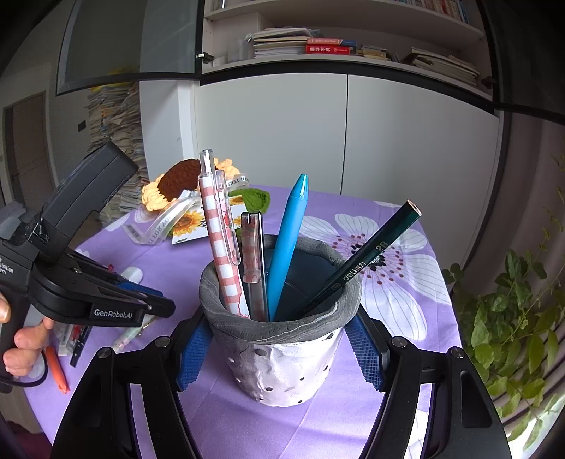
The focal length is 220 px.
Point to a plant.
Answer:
[511,335]

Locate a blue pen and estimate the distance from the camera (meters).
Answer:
[288,243], 0.108 meters

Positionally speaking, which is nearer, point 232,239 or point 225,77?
point 232,239

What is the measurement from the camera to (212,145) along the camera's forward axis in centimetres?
69.5

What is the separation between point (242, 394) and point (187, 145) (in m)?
0.780

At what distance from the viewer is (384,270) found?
24.2 centimetres

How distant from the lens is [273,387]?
95mm

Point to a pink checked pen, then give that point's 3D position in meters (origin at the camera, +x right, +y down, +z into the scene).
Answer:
[221,247], at (-0.025, 0.002, 0.089)

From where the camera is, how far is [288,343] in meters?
0.067

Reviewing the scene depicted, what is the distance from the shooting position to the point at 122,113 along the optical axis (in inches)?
29.65

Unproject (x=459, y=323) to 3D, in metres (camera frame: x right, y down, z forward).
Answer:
(0.392, 0.179, 0.330)

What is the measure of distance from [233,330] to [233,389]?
9.9 centimetres

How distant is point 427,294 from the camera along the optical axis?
201 mm

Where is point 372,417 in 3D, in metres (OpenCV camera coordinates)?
(0.064, 0.123, 0.105)

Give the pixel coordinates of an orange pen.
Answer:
(58,370)

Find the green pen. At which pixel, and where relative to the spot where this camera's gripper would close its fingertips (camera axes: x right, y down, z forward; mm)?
(129,339), offset (-141, 54, 22)

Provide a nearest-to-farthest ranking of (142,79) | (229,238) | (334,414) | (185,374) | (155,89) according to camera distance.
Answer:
(185,374)
(229,238)
(334,414)
(142,79)
(155,89)

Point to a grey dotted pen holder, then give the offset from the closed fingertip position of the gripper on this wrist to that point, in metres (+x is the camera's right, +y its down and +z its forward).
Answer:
(282,357), offset (0.000, 0.007, -0.055)

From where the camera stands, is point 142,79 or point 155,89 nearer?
point 142,79

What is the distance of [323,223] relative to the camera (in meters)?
0.342

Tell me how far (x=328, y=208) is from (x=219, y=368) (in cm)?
32.4

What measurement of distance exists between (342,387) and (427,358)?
91 mm

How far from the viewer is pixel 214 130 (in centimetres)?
66.3
